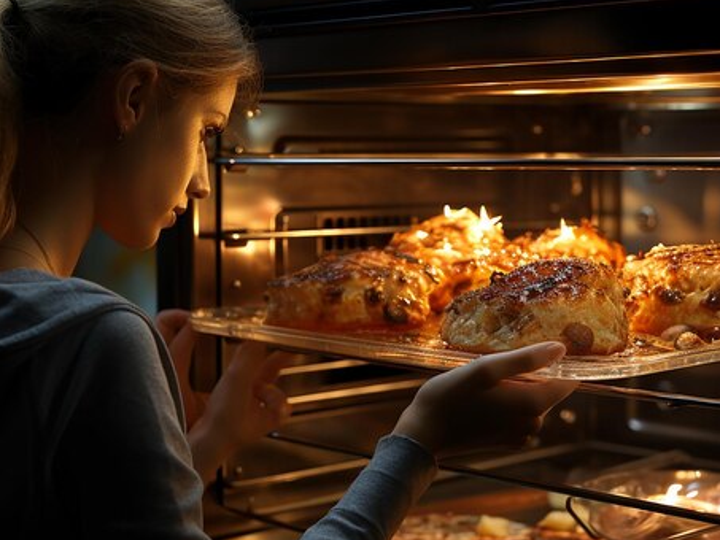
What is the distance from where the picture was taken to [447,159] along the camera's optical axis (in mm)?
1487

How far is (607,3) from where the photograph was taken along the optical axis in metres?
1.27

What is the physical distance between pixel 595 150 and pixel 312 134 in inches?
20.8

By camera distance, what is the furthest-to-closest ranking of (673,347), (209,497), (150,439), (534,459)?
(534,459)
(209,497)
(673,347)
(150,439)

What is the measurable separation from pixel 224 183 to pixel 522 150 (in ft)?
1.78

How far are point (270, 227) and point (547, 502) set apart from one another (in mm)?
593

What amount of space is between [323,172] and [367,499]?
2.73ft

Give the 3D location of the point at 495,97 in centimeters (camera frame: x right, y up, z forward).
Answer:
(19, 24, 188)

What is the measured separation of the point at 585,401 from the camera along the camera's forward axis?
7.26ft

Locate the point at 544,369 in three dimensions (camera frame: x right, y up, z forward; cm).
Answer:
(19, -10, 133)

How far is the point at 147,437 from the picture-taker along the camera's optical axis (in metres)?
1.05

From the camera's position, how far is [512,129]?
2085 millimetres

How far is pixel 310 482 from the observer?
197cm

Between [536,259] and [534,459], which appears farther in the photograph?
[534,459]

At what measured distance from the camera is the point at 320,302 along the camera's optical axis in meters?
1.69

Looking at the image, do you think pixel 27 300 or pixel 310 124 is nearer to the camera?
pixel 27 300

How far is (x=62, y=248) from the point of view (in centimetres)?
122

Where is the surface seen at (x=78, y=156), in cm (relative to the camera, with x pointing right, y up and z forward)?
(-25, 10, 120)

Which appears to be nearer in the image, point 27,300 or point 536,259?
point 27,300

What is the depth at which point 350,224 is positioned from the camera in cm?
198

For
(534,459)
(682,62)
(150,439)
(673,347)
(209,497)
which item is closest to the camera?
(150,439)

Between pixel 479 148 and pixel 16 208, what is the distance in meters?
0.99

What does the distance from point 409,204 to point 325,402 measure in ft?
1.11
